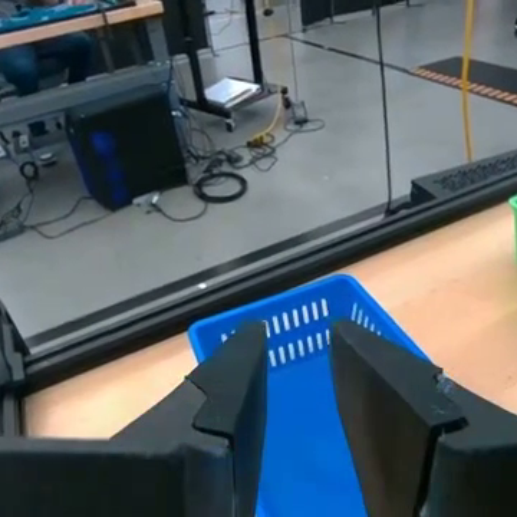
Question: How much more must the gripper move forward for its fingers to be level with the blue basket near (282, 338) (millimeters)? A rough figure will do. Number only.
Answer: 179

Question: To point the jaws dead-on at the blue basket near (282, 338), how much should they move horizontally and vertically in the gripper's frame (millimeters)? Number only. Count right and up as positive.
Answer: [10, -98]

